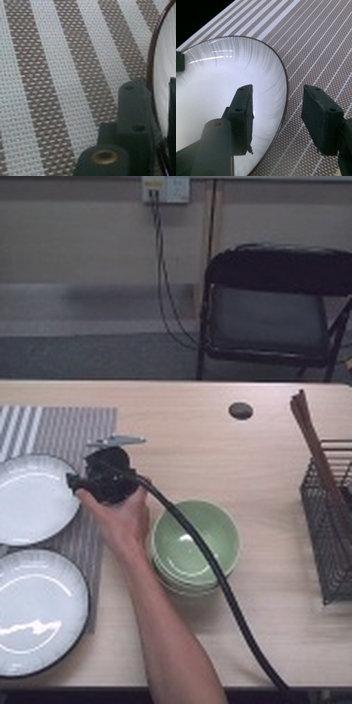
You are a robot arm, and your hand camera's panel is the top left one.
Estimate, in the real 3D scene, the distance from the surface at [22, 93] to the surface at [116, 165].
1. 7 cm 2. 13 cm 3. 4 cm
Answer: 1.
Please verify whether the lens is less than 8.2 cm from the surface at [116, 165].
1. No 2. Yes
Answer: 2.
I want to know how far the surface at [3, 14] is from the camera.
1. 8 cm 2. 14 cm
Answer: 2.
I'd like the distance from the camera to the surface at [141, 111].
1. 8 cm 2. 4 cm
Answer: 1.
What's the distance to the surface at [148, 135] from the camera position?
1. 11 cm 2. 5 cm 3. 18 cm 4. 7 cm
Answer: 4.
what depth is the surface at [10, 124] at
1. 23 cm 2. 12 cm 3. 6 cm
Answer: 2.
